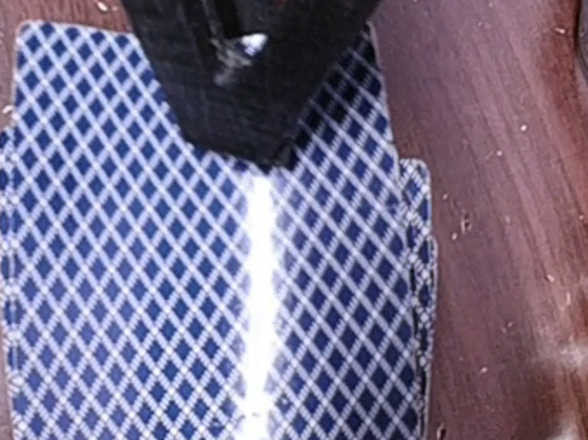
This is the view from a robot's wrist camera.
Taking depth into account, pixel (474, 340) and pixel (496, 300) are 10 millimetres apart.
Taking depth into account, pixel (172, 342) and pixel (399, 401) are 34 millimetres apart.
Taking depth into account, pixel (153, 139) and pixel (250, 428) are 43 millimetres apart.
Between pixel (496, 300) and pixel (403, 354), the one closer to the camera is pixel (403, 354).
